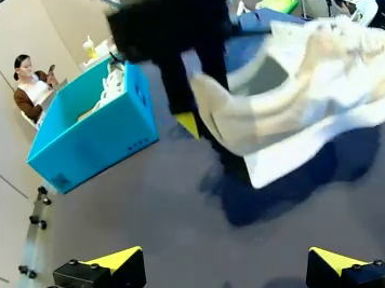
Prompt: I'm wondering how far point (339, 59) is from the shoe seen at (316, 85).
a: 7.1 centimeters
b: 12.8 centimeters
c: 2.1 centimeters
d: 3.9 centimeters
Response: d

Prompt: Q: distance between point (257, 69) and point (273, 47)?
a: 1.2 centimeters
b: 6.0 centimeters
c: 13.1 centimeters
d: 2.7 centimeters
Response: d

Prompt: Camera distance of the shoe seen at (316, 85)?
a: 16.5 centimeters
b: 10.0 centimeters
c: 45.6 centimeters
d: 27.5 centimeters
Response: a

